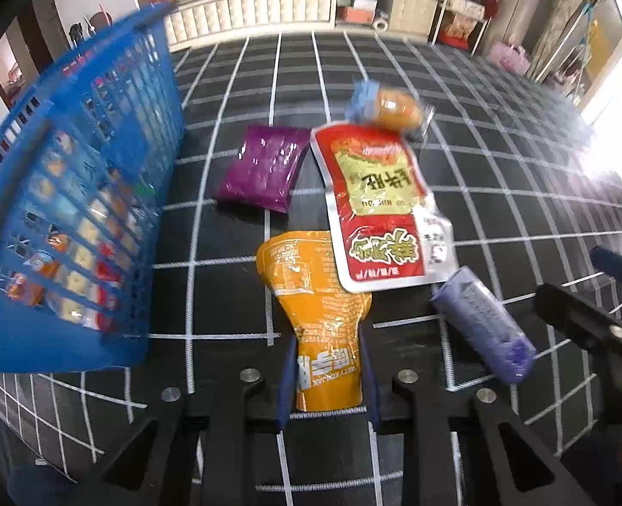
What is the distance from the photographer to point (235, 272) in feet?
0.535

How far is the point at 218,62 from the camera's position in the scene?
26.1 cm

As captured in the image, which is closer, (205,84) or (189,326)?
(189,326)

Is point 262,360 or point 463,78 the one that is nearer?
point 262,360

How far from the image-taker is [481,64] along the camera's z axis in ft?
0.955

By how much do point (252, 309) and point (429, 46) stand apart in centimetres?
45.7

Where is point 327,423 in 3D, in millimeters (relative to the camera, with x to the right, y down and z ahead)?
(8, 95, 125)

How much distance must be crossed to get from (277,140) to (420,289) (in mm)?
152

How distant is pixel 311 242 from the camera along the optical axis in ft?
0.438

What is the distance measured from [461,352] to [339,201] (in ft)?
0.417

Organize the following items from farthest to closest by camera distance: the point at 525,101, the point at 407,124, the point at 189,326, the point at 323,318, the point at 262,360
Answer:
the point at 525,101 > the point at 407,124 > the point at 189,326 > the point at 323,318 > the point at 262,360

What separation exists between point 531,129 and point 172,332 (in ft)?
1.452

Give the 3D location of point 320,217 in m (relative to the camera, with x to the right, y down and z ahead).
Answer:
(0.006, -0.024, 0.176)

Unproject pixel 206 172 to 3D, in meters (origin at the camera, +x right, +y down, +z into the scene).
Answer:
(-0.084, -0.064, 0.193)

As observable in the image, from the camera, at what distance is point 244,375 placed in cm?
7.7

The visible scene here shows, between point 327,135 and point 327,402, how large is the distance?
0.184 meters

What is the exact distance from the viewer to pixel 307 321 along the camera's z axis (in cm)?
11.4

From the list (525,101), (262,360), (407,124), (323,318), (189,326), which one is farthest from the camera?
(525,101)

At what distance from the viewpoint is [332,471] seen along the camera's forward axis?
0.113 meters

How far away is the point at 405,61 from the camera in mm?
265

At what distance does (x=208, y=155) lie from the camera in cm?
19.9

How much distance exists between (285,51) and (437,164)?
24.4 centimetres

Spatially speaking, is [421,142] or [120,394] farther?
[421,142]
